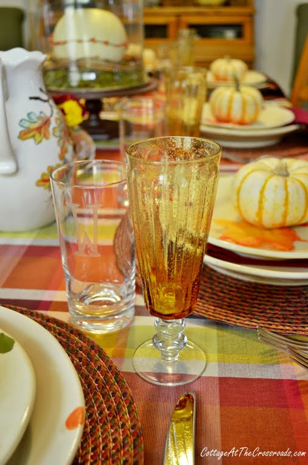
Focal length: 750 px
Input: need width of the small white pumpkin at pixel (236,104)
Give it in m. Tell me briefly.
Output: Something like 0.11 m.
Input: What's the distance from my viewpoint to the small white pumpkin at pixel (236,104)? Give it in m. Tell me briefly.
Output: It's 1.49 m away.
